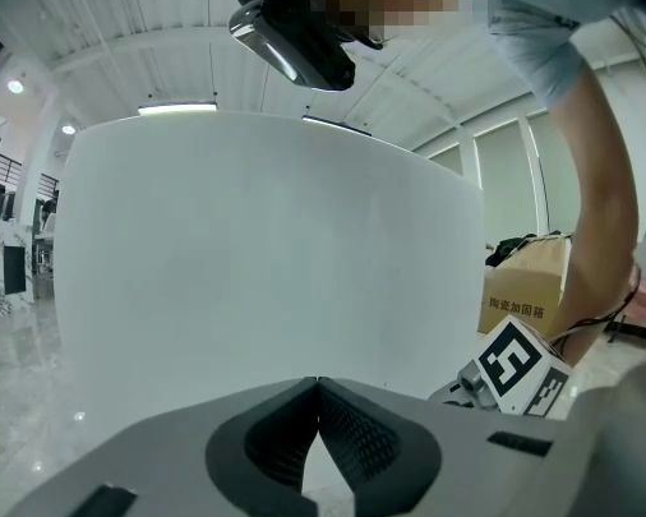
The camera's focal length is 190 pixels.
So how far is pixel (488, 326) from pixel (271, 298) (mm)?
Roughly 1486 millimeters.
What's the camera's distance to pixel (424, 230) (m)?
0.275 meters, roughly.
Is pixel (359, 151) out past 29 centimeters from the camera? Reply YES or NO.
NO.
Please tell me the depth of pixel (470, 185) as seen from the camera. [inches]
I'd say 12.4 inches.
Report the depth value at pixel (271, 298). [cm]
Somewhere near 21.8 centimeters.
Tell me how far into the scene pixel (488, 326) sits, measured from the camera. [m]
1.028 meters, roughly.
